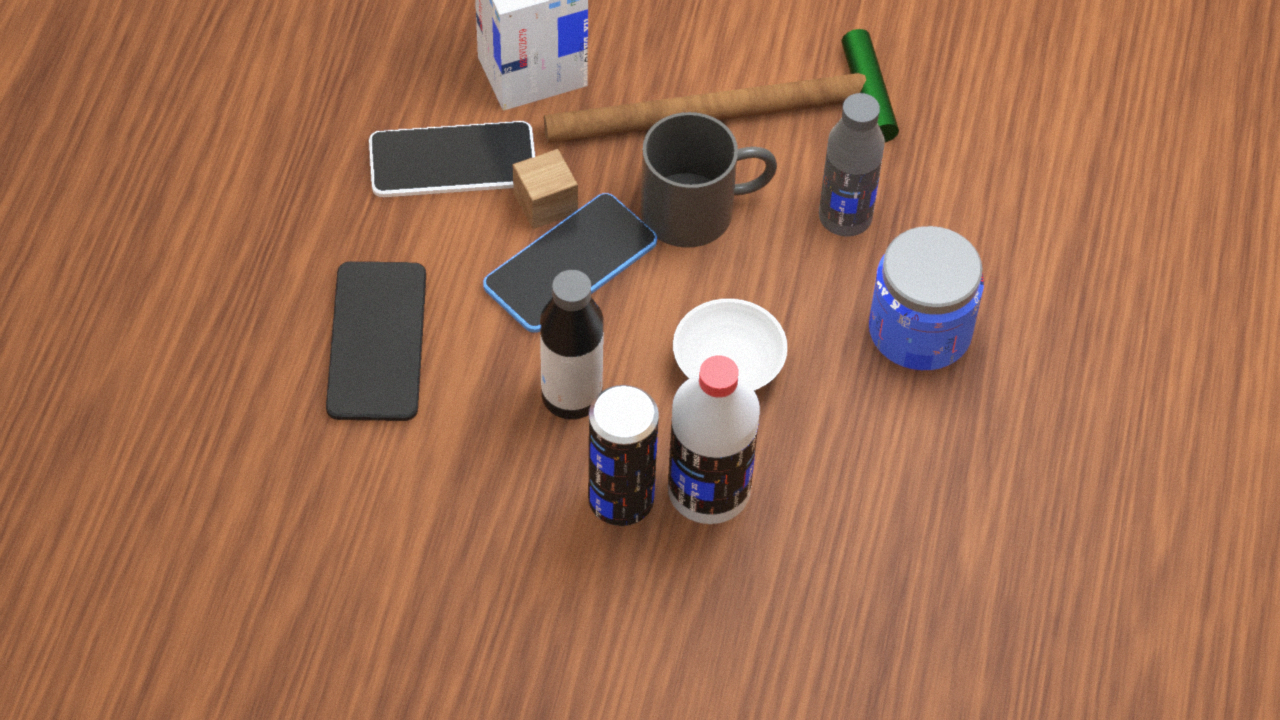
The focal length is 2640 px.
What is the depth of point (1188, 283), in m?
2.251
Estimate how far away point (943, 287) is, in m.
2.126
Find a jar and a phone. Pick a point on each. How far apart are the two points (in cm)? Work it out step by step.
Jar: pixel (926, 298), depth ≈ 212.0 cm
Phone: pixel (570, 245), depth ≈ 224.9 cm
Gap across the image ≈ 29.3 cm
Depth gap = 224.9 − 212.0 = 12.9 cm
Straight-line distance = √(gap across the image² + depth gap²) = √(29.3² + 12.9²) = 32.0 cm
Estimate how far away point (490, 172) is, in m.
2.290
